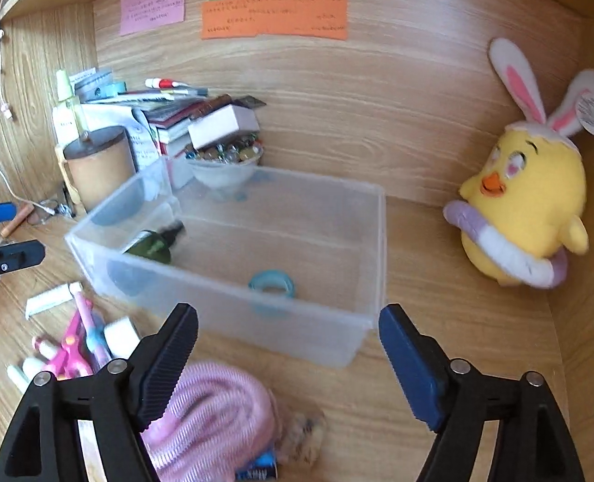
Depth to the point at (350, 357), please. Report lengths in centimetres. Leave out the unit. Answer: 19
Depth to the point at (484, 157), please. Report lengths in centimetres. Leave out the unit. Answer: 31
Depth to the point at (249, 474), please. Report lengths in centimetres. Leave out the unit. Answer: 13
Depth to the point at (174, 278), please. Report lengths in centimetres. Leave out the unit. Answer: 17
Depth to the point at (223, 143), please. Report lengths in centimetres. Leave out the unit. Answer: 36
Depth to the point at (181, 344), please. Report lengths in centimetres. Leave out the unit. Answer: 9
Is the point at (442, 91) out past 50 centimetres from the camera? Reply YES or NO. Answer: NO
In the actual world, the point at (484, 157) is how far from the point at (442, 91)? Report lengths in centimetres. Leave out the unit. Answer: 11
